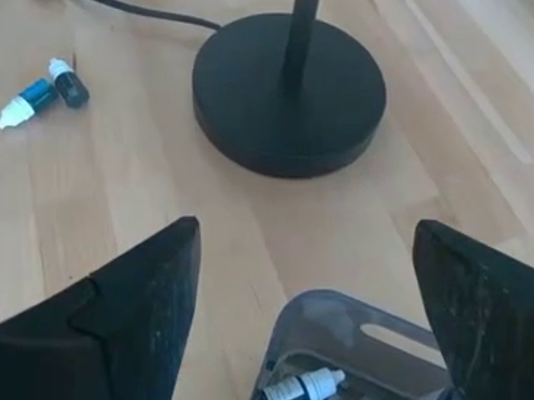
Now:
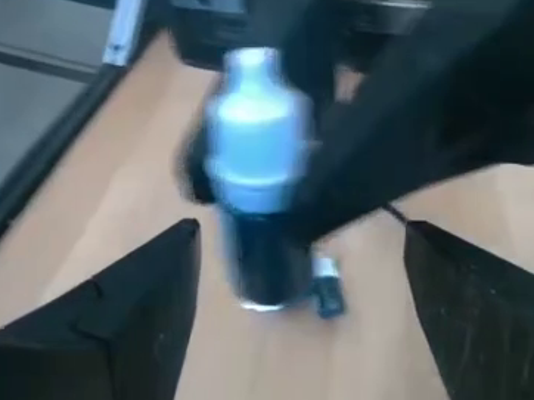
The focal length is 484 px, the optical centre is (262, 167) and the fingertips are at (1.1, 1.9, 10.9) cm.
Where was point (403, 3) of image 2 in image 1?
out of view
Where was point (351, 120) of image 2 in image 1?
out of view
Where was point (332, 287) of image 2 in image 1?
[68, 80]
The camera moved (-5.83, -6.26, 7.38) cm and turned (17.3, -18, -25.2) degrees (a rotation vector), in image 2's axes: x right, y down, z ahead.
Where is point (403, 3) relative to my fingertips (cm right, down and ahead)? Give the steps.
Same point in image 1: out of view, so can't triangulate
Depth ≈ 12.0 cm
Right of the camera = (x − centre x) × depth ÷ focal length = (403 − 262) × 12.0 ÷ 484 = 3.5 cm
Down from the camera = (y − centre y) × depth ÷ focal length = (3 − 167) × 12.0 ÷ 484 = -4.1 cm
From the fingertips = (right, down, depth) − fingertips = (3.5, -4.1, 12.0) − (1.1, 1.9, 10.9) = (2.4, -6.0, 1.1) cm
If I closed now, would that point be between the fingertips? no
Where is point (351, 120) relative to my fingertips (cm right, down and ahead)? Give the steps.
Same point in image 1: out of view, so can't triangulate
Depth ≈ 9.1 cm
Right of the camera = (x − centre x) × depth ÷ focal length = (351 − 262) × 9.1 ÷ 484 = 1.7 cm
Down from the camera = (y − centre y) × depth ÷ focal length = (120 − 167) × 9.1 ÷ 484 = -0.9 cm
From the fingertips = (right, down, depth) − fingertips = (1.7, -0.9, 9.1) − (1.1, 1.9, 10.9) = (0.6, -2.8, -1.8) cm
If I closed now, would that point be between the fingertips? no
